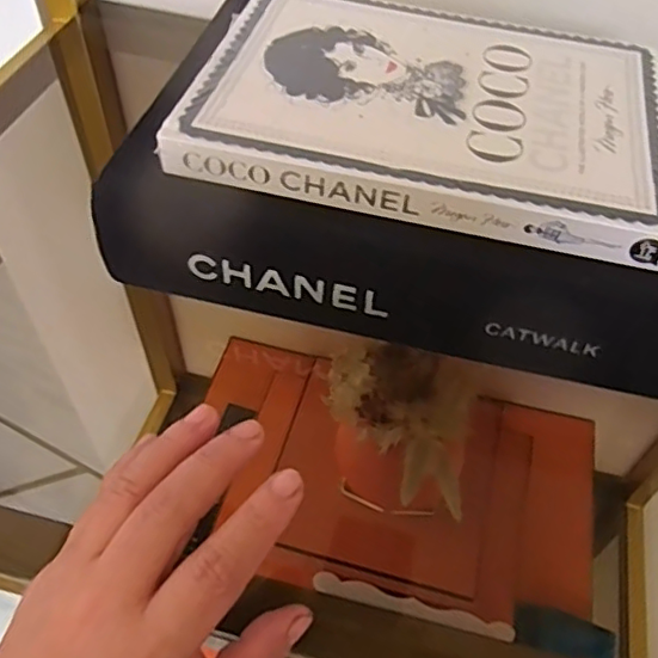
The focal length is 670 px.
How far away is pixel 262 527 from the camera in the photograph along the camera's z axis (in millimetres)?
217

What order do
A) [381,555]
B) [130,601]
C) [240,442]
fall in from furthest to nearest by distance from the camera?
[381,555], [240,442], [130,601]

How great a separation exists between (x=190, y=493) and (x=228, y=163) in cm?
14.2

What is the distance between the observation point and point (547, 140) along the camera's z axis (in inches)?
11.73

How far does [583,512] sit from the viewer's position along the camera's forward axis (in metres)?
0.710

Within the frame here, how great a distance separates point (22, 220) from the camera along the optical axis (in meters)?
0.760

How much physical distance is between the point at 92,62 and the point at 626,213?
0.450 m

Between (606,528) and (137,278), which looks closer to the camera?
(137,278)

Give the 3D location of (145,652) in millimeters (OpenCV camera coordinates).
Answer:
(-55, 97, 205)

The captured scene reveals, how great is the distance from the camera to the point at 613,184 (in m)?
0.279

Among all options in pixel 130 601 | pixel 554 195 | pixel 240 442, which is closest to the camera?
pixel 130 601

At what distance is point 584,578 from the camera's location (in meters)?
0.663

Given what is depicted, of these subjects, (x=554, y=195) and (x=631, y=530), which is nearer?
(x=554, y=195)

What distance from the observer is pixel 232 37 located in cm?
34.0

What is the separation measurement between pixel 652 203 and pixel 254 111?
0.579 feet

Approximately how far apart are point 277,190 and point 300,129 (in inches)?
1.14

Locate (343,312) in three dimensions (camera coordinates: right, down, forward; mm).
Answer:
(7, -8, 311)

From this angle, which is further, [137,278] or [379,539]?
[379,539]

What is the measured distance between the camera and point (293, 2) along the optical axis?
0.362 m

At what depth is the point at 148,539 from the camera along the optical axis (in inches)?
8.49

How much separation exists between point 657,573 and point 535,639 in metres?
0.280

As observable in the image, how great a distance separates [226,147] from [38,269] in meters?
0.598

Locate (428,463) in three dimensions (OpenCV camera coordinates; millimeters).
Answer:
(68, 92, 456)
